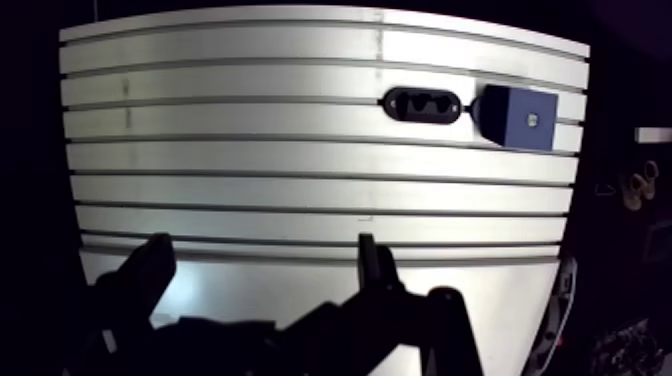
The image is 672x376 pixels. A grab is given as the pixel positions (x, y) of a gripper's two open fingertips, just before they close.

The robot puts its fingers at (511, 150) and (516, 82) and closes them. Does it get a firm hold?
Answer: Yes

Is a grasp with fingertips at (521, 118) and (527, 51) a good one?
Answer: No

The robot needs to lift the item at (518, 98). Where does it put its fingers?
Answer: [[510, 150], [516, 82]]

